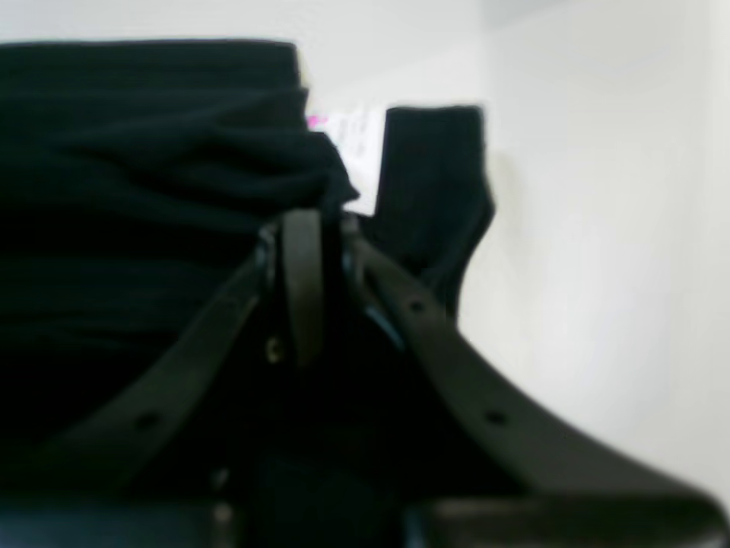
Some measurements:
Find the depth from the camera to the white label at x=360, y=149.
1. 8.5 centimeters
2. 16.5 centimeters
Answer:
2
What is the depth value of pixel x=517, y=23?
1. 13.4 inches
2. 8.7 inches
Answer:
2
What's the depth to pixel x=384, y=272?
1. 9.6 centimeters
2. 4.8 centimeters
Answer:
1
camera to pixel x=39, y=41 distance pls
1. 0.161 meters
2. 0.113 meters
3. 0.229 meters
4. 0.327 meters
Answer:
1
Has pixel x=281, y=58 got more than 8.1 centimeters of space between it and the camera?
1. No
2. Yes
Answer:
2
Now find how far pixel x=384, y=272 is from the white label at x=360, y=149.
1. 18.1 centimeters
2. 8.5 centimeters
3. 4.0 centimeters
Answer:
2
